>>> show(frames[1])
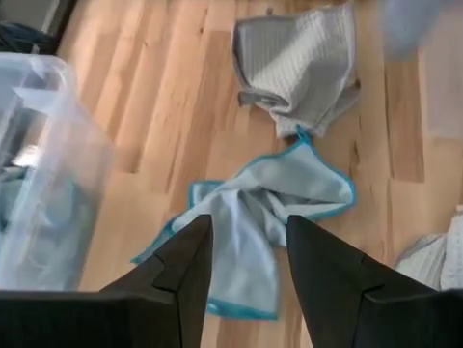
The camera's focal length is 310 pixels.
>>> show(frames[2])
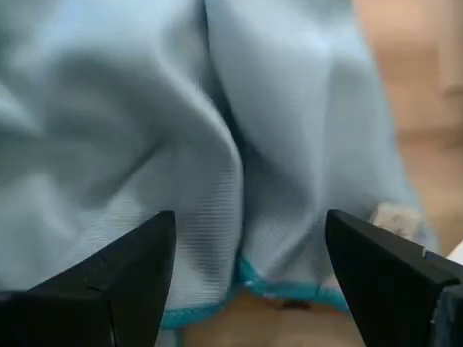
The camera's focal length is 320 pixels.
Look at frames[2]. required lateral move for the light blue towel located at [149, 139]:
Left.
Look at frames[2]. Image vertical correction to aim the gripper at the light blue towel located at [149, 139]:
Up.
